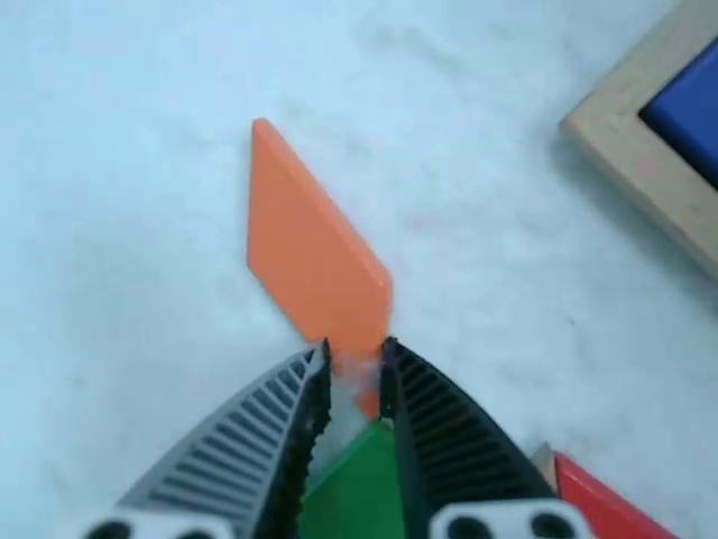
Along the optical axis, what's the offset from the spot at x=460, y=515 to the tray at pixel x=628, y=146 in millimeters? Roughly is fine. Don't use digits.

twenty-eight millimetres

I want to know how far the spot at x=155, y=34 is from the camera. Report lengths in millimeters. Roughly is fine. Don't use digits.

one hundred twenty-five millimetres

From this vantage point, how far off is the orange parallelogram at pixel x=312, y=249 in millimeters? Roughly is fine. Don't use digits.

one hundred seventeen millimetres

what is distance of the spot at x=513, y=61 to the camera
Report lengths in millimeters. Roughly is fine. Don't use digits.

one hundred nine millimetres

